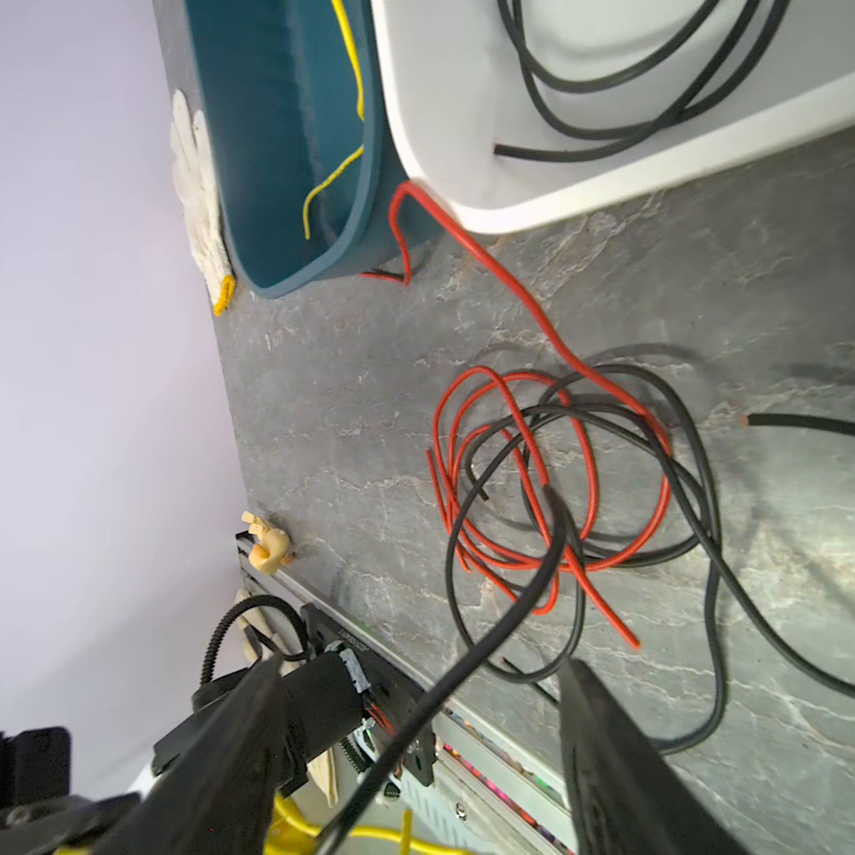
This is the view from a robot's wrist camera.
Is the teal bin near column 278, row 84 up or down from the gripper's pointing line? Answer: up
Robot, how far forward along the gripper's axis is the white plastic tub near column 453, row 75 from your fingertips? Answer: approx. 12.8 centimetres
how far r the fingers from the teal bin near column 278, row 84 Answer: approx. 32.4 centimetres
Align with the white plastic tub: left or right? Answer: right
